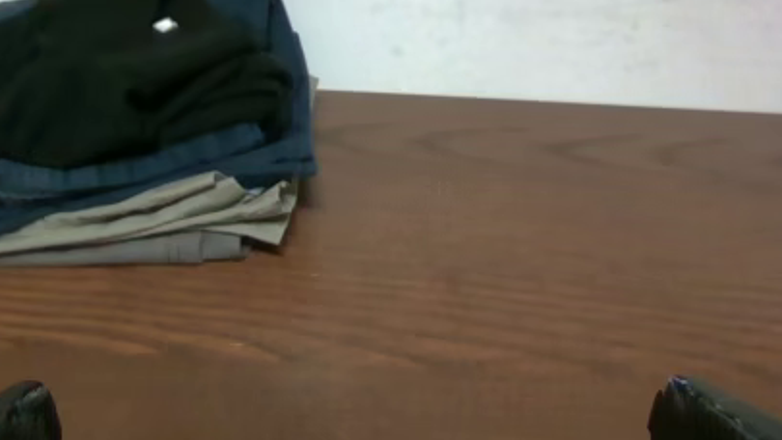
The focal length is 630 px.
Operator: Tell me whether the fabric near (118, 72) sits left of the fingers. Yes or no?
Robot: Yes.
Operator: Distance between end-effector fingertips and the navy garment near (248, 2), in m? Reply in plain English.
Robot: Straight-line range from the fingertips to the navy garment near (248, 2): 0.443 m.
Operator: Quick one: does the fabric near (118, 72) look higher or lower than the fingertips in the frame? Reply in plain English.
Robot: The fabric near (118, 72) is higher in the frame.
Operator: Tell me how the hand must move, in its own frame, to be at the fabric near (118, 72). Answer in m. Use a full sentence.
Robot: In the end effector's own frame, reaching the fabric near (118, 72) takes a move of 0.142 m to the left, 0.028 m down and 0.293 m forward.
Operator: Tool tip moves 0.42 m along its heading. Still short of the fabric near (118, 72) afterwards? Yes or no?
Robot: No.
